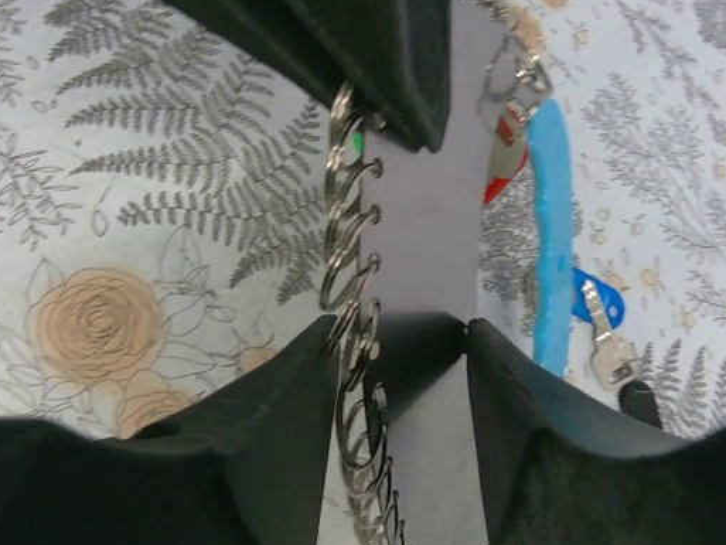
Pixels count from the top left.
What's the camera's distance to the spot at (x=187, y=65)?
22.0 centimeters
depth check: the spot at (x=467, y=104) beyond the spot at (x=505, y=316)? (yes/no)
no
Let me know the depth of the spot at (x=545, y=98).
16.5 centimeters
What's the range from the camera to the spot at (x=228, y=109)?
22.2 centimeters
